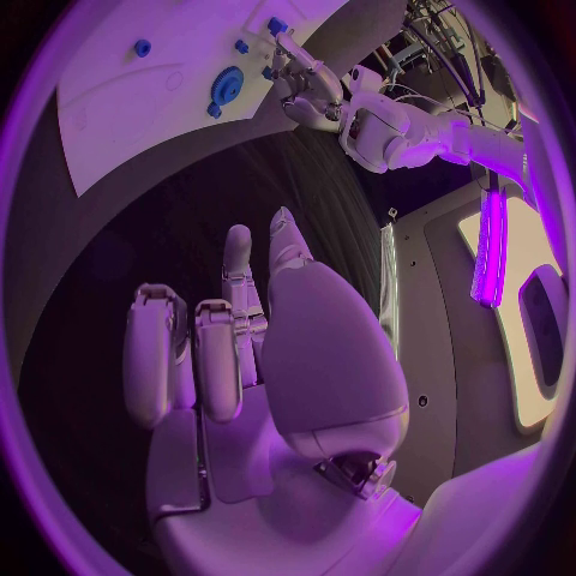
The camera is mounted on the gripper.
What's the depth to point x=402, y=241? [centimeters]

217.7

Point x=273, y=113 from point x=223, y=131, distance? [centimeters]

19.8

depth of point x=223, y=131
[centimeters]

30.2

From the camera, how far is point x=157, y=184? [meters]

0.242

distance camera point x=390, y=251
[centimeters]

226.6

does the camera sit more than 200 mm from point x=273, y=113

yes

